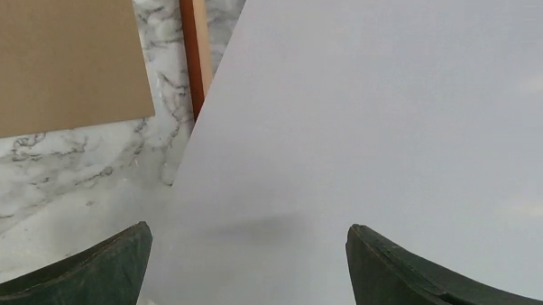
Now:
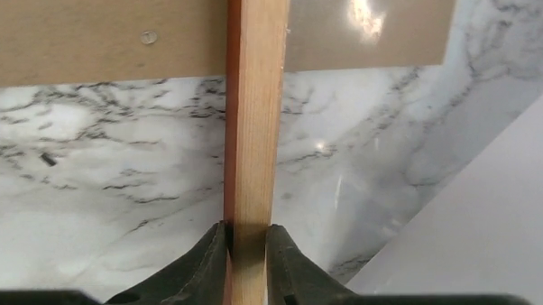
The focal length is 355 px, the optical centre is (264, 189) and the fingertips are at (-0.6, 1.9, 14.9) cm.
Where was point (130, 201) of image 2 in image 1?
out of view
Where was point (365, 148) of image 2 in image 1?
[131, 166]
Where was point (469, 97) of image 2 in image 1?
[180, 131]
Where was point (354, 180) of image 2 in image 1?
[131, 186]
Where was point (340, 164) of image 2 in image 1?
[118, 178]
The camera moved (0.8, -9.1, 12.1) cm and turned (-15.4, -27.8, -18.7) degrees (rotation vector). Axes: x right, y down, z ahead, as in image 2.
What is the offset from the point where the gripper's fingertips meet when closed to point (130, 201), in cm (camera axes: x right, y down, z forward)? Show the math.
Match in image 1: out of view, so can't triangulate
Estimated depth ≈ 14.7 cm
Right of the camera = (x - centre x) * depth / focal length = (130 - 264) * 14.7 / 355 = -5.5 cm
Down from the camera = (y - centre y) * depth / focal length = (201 - 189) * 14.7 / 355 = 0.5 cm
Offset = (right, down, depth) - fingertips = (-5.5, 0.5, 14.7) - (-0.6, 1.9, 14.9) = (-4.9, -1.4, -0.2) cm
Would the fingertips close on that exact spot? maybe
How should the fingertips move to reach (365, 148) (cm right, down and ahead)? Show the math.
Match in image 1: (131, 166)
Lens distortion: small
Corrected for the turn = (131, 166) rotated by (15.4, 27.8, 18.7) degrees = (335, 55)
Parallax in y = 55 - 148 = -93 px
Pixels from centre = 55 - 189 = -134 px
Depth = (focal length * move down - pixels from centre * move ahead) / parallax = (355 * (-9.1) - (-134) * 12.1) / (-93) = (-3230.5 - (-1621.4)) / (-93) = -1609.1 / (-93) = 17.3 cm
Right of the camera = (x - centre x) * depth / focal length = (365 - 264) * 17.3 / 355 = 4.9 cm
Down from the camera = (y - centre y) * depth / focal length = (148 - 189) * 17.3 / 355 = -2.0 cm
Offset = (right, down, depth) - fingertips = (4.9, -2.0, 17.3) - (-0.6, 1.9, 14.9) = (5.5, -3.9, 2.4) cm
Would the fingertips close on that exact spot? no
